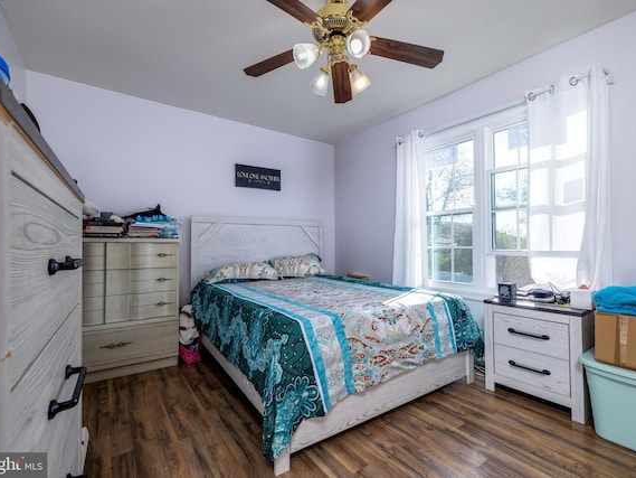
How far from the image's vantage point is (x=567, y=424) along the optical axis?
1.77m

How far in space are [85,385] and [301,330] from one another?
6.73 ft

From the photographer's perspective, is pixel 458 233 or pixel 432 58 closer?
pixel 432 58

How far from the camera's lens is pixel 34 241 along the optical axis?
1.92ft

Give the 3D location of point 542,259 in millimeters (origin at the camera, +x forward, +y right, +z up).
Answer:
(2256, 1716, -153)

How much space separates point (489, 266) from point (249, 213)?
2.74 m

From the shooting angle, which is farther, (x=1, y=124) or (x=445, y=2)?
(x=445, y=2)

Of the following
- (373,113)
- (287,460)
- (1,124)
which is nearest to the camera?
(1,124)

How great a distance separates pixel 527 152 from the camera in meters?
2.47

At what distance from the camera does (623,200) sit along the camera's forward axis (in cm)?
194

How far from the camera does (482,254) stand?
9.00 ft

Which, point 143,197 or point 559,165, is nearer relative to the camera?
point 559,165

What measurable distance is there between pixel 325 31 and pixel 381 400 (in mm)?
2150

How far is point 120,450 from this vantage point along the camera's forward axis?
1.65m

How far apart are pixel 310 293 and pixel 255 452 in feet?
3.77

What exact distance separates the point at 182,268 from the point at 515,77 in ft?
12.1

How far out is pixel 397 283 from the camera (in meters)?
3.32

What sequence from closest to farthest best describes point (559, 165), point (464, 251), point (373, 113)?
point (559, 165), point (464, 251), point (373, 113)

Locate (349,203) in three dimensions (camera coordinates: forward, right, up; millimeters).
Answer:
(4284, 449, 508)

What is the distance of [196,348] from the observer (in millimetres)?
2887

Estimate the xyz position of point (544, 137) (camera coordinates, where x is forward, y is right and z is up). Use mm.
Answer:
(2251, 1730, 775)

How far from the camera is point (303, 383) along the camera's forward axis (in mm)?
1505

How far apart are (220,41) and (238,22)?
27 cm
